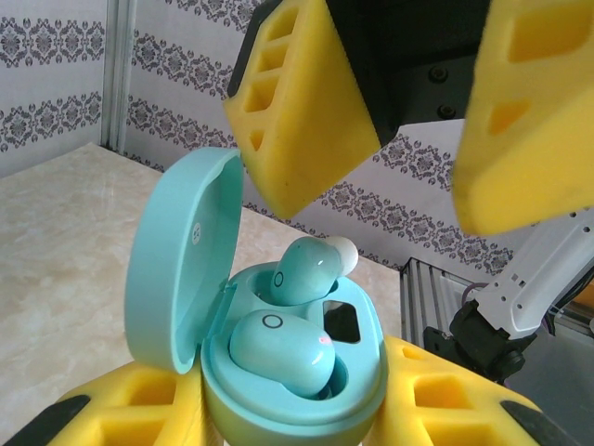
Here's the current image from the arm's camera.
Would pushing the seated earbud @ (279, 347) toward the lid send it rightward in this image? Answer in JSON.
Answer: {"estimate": "no"}
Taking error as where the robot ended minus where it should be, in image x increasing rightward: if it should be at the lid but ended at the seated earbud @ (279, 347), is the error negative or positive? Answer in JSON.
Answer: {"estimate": "positive"}
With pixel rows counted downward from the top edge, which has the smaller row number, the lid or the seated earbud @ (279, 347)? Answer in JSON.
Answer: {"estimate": "the lid"}
